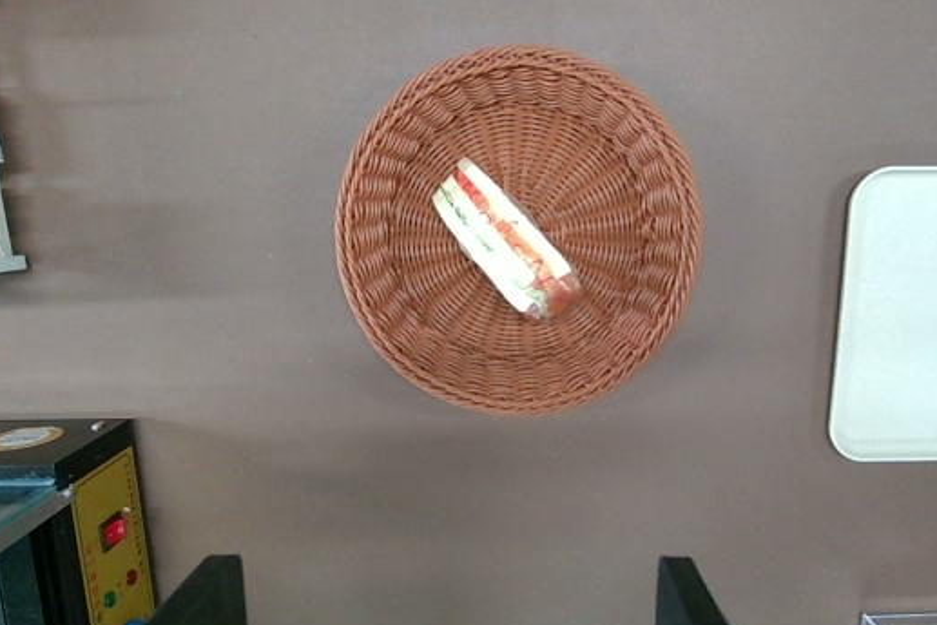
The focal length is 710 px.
(1) If the arm's fingers were set just wide enough for the sandwich, would they be too wide for the basket at column 396, row 316?
Solution: No
(2) Is it a mistake to think the sandwich is larger in real life than the basket at column 396, row 316?
Solution: Yes
